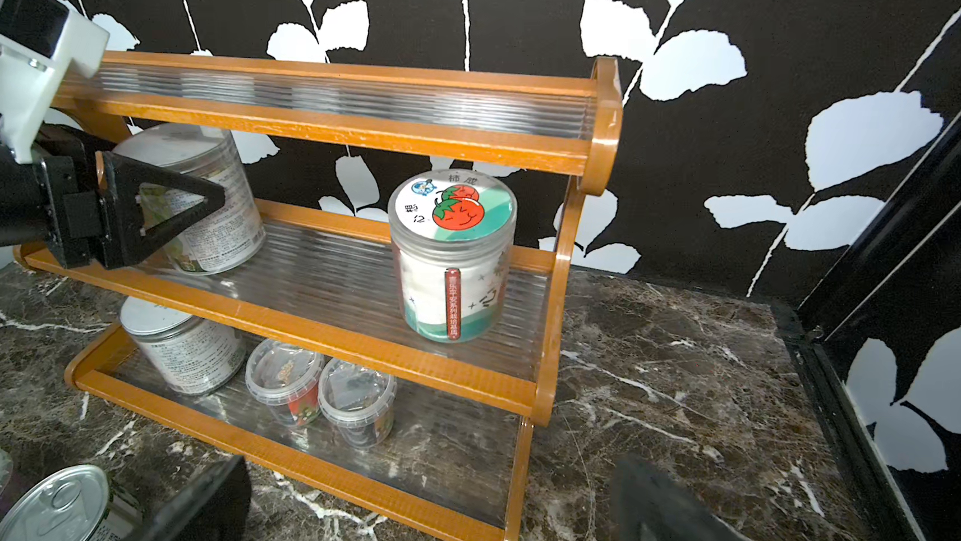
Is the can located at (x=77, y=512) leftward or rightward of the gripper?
left

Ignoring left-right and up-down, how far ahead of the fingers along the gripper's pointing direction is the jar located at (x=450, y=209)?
16.5 cm ahead.

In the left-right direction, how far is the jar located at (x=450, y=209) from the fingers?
Best guess: 1.4 cm right.

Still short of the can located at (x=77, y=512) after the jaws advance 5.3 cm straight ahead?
Yes

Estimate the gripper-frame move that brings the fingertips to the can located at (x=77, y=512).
Shift 27.0 cm left, 20.4 cm down and 11.3 cm forward.

